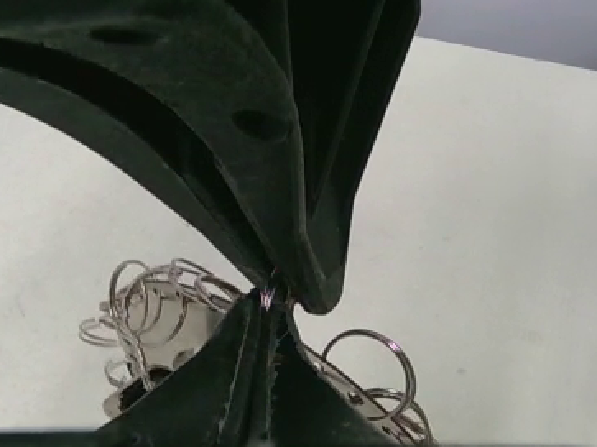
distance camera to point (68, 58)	94 mm
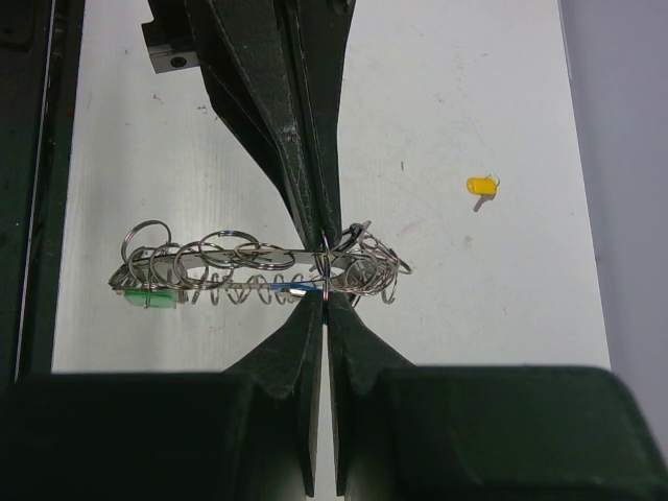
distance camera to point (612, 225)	619 mm
